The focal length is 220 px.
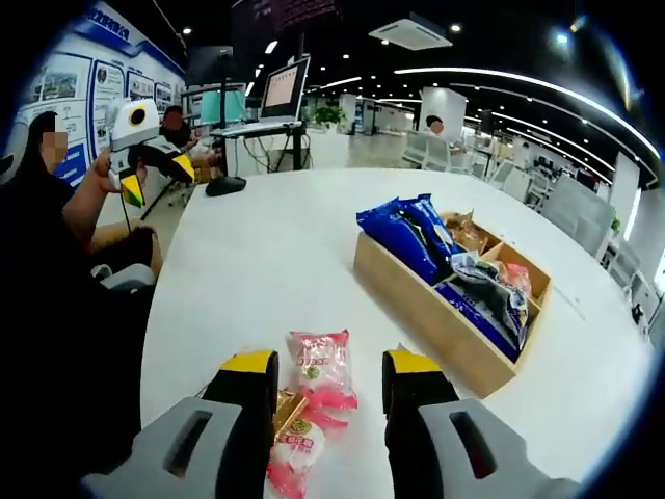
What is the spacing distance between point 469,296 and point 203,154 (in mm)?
2551

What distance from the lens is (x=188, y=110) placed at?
3287 mm

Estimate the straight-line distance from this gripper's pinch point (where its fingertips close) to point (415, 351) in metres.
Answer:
0.076

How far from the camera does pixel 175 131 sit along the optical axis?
1.589 m

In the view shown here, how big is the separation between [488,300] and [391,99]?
5839 millimetres

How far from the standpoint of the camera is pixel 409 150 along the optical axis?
2862mm

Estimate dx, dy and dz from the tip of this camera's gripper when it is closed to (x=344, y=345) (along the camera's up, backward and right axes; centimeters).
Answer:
(-1.3, -2.4, -0.1)

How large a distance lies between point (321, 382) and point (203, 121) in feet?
5.502

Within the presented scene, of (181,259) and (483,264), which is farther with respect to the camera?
(181,259)

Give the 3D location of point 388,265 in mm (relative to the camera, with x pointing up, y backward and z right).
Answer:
(-12, -203, 54)

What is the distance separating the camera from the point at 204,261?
246mm

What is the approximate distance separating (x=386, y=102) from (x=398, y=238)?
565.3 centimetres

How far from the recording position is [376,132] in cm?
463.7

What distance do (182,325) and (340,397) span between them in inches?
6.12

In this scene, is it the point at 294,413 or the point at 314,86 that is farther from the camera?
the point at 314,86

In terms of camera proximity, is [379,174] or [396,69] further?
[396,69]

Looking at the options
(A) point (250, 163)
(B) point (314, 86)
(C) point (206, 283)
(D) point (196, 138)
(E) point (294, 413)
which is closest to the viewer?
(E) point (294, 413)

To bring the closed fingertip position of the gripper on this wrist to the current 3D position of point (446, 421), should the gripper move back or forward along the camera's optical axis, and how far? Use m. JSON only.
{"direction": "back", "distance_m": 0.084}

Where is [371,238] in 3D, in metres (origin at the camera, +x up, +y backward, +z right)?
(0.014, -0.223, 0.042)

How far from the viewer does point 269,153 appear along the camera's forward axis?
1600 mm

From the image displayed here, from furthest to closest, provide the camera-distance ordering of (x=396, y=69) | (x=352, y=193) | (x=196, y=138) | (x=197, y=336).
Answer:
(x=396, y=69) → (x=196, y=138) → (x=352, y=193) → (x=197, y=336)

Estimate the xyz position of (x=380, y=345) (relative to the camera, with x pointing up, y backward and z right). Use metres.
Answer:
(-0.078, -0.170, 0.042)

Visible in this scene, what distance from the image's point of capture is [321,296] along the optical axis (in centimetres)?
21.4

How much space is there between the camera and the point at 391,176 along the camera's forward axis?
63.0cm

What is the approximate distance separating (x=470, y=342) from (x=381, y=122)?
18.376 feet

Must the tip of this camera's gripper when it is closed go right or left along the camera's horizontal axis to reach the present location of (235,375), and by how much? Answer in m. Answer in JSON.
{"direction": "left", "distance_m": 0.050}

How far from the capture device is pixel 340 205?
40.6 cm
